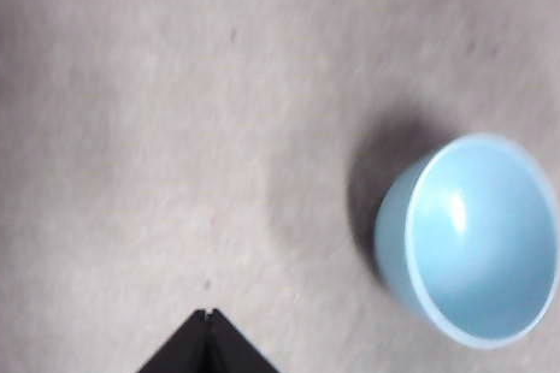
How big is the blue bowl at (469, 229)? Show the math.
Actual size ~ 11.9 cm
Opposite edges: (397, 181), (553, 290)
Size in pixels = sqrt((553 - 397)**2 + (290 - 181)**2) = 190 px
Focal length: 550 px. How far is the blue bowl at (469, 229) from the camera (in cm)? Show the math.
Depth = focal length * actual size / size in pixels = 550 * 11.9 / 190 = 34.4 cm
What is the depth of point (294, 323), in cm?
32.2
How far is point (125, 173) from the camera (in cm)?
28.7
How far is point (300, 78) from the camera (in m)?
0.335
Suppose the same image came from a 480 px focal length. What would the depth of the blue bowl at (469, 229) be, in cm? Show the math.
Depth = focal length * actual size / size in pixels = 480 * 11.9 / 190 = 30.1 cm
